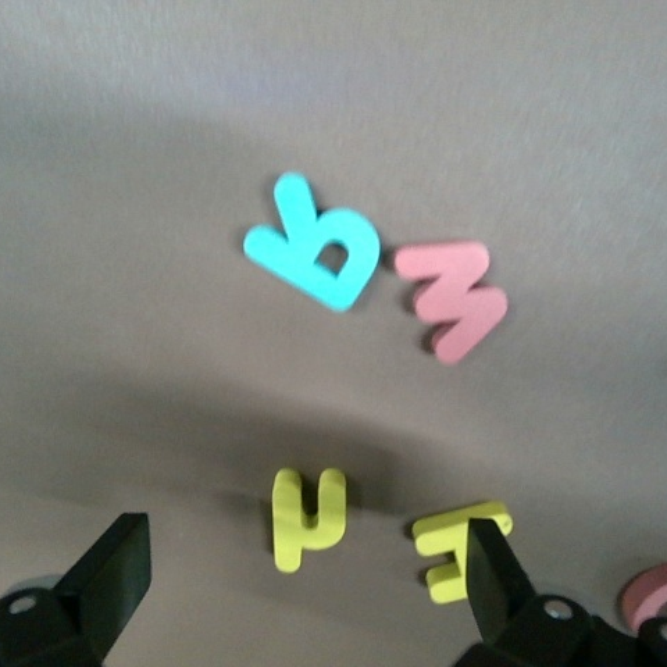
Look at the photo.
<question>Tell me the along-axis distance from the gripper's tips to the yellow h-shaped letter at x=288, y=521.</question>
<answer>7 millimeters</answer>
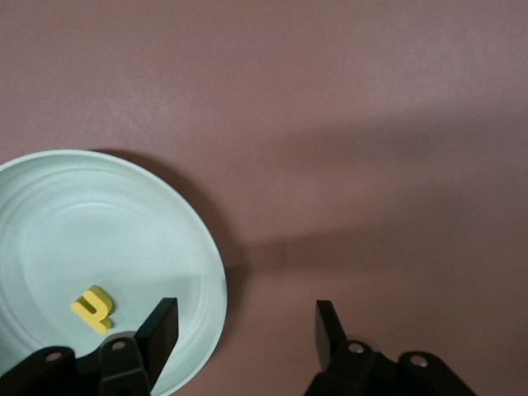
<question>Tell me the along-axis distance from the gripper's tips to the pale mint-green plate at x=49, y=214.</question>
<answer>74 millimeters</answer>
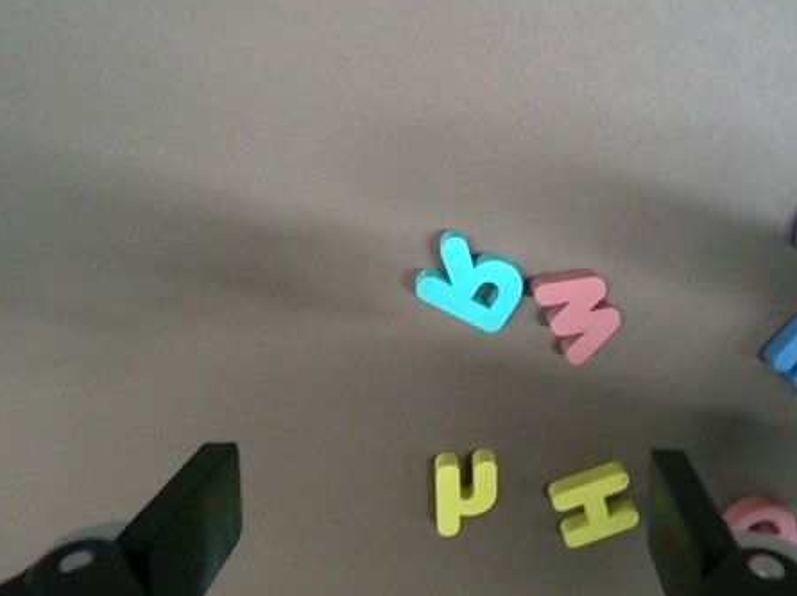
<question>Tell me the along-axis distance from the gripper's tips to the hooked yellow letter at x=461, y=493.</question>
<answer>102 millimeters</answer>
